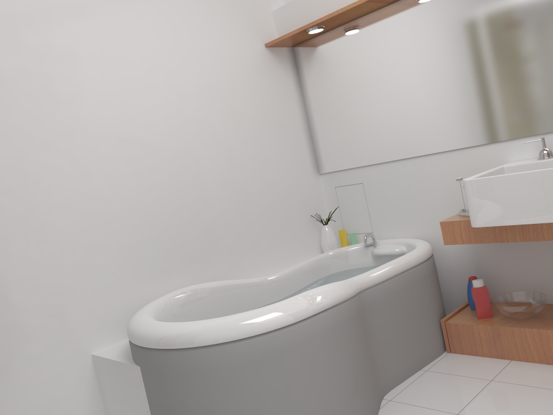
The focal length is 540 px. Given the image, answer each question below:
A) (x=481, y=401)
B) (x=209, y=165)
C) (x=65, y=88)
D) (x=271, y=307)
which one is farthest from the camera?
(x=209, y=165)

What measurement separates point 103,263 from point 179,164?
689 mm

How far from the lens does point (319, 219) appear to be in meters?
3.68

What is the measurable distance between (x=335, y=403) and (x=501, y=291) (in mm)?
1382

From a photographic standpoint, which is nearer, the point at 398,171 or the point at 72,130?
the point at 72,130

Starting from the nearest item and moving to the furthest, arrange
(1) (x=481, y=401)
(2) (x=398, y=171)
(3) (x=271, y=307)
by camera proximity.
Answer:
(3) (x=271, y=307), (1) (x=481, y=401), (2) (x=398, y=171)

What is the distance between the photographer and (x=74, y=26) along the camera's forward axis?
2.59 meters

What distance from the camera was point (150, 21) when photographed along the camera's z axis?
9.48ft

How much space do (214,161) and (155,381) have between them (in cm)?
138

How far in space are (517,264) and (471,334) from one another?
1.53ft

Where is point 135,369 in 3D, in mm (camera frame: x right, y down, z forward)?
(-581, 665, 2213)

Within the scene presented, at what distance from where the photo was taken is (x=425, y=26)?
2.96m

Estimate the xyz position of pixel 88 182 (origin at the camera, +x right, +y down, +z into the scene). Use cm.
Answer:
(-90, -12, 257)

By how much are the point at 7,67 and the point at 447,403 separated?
243 cm

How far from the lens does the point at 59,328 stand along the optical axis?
7.92 ft

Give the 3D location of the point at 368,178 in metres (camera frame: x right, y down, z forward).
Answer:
(0.59, -0.18, 3.45)

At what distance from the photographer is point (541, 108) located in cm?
264

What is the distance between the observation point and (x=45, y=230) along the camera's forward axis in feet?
7.91

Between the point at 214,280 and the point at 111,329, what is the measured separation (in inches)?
25.6

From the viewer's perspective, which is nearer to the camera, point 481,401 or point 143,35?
point 481,401

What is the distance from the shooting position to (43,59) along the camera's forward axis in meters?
2.47

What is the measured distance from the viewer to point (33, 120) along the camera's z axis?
2415 mm

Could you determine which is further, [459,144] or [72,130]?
[459,144]
